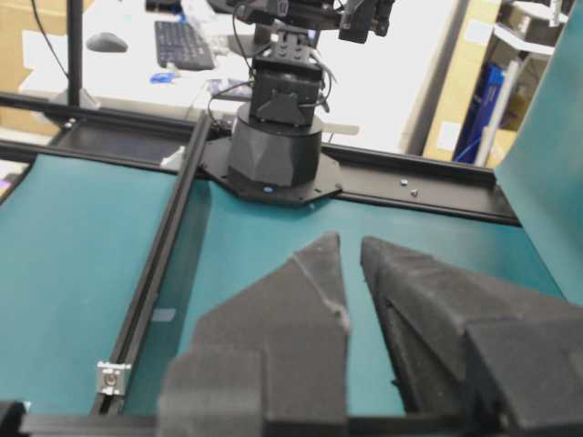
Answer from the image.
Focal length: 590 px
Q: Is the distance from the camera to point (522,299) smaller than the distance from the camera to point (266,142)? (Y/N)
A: Y
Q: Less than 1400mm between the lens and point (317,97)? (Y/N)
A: Y
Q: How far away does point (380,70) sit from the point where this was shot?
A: about 2263mm
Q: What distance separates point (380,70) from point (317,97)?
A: about 1620mm
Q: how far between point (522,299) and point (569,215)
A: about 689mm
